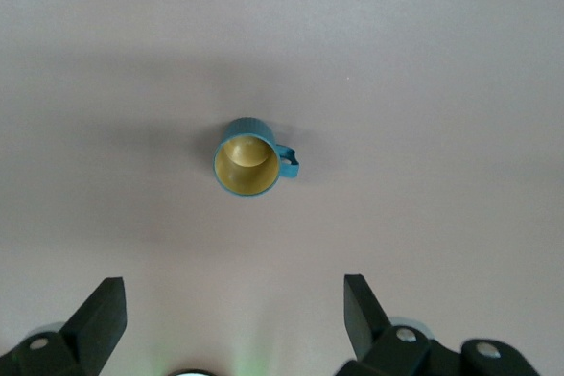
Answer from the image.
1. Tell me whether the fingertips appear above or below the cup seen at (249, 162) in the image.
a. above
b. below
b. below
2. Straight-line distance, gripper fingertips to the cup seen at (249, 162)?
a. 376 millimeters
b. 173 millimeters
a. 376 millimeters
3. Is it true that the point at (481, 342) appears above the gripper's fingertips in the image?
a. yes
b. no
b. no
